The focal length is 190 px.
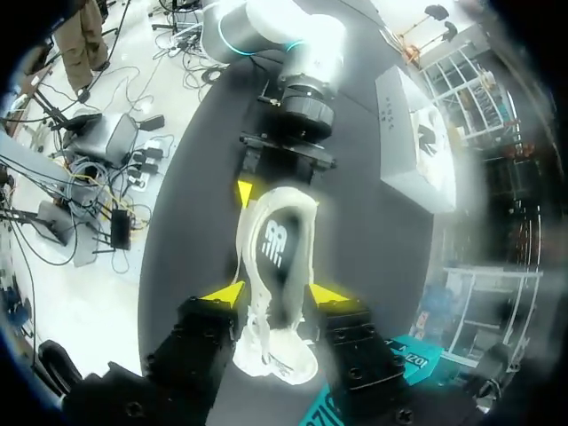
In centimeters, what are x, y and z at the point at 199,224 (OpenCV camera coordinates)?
(-11.5, 1.4, 25.5)

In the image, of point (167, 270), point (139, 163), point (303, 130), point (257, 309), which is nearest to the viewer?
point (257, 309)

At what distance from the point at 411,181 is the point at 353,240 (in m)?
0.190

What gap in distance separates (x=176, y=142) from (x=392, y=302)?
115.1cm

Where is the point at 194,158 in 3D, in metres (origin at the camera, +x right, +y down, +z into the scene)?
(-0.128, -0.087, 0.259)

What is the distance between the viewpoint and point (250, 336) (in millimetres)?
204

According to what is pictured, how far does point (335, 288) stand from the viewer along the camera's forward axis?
1.039ft

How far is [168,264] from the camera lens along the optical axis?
23.5 cm

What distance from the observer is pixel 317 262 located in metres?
0.309

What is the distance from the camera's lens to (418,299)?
16.36 inches

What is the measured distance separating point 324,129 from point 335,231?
190 millimetres

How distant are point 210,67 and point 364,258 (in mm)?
1534

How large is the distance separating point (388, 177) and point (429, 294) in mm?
458

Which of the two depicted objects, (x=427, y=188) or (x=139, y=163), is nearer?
(x=427, y=188)

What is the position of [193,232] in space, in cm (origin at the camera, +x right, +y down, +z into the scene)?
(-12.3, 2.5, 25.2)

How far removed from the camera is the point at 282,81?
22.6 centimetres

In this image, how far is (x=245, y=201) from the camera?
0.814 ft

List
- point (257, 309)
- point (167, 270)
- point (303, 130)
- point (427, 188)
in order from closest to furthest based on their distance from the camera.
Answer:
point (257, 309) < point (303, 130) < point (167, 270) < point (427, 188)

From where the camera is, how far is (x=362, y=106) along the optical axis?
1.263 ft

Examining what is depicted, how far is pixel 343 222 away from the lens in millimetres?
332

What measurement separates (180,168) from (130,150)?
0.830m

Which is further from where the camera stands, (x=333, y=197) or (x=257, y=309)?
(x=333, y=197)

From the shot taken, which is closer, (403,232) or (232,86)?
(232,86)
